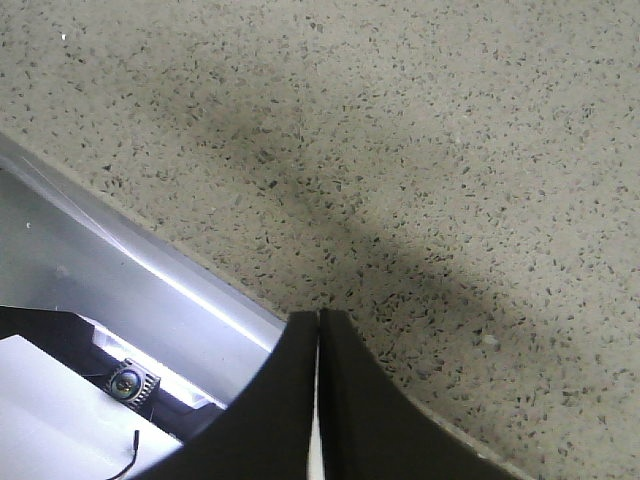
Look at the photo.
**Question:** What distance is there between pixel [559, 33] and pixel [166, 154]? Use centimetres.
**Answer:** Roughly 19 cm.

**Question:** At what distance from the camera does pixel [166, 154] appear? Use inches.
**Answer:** Roughly 8 in.

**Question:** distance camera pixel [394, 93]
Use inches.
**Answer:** Roughly 9 in.

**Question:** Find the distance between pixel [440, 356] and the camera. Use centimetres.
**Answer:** Roughly 18 cm.

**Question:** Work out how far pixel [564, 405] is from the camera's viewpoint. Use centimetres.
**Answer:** Roughly 18 cm.

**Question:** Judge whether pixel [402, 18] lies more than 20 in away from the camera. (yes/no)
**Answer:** No.

